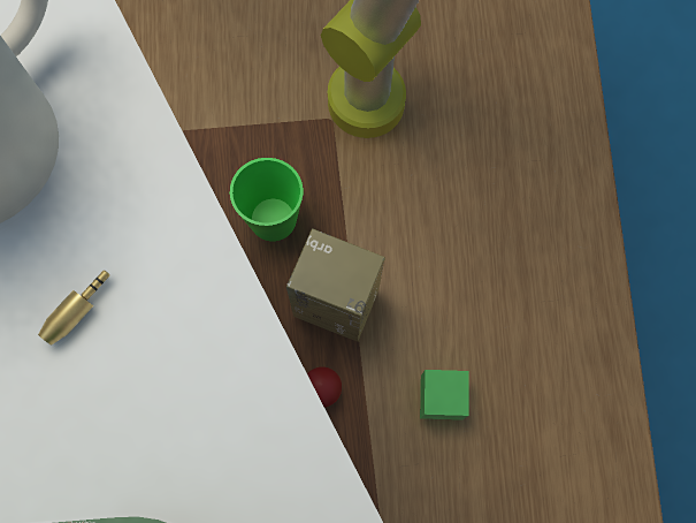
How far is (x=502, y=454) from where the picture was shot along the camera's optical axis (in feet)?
2.853

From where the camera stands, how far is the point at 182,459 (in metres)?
0.329

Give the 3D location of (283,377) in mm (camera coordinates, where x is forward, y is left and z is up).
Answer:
(339, 27, -48)

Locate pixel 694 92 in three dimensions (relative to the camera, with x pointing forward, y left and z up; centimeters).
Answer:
(185.5, -81.3, 39.7)

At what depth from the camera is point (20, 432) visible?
332 millimetres

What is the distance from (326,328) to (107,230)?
0.559m

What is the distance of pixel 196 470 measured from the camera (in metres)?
0.328

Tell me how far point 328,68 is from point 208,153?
0.180m

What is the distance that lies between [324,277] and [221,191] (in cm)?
22.8

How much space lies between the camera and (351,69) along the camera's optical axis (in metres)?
0.841

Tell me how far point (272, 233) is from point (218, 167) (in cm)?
12.6

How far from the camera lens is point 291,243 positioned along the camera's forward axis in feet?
3.061

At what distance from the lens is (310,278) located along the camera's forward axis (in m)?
0.783

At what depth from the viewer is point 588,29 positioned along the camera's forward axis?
1019 mm

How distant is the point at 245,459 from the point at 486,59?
78.2 cm

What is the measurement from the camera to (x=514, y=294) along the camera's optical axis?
920mm

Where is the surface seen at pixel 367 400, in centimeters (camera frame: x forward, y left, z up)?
(88.5, -2.1, -15.1)
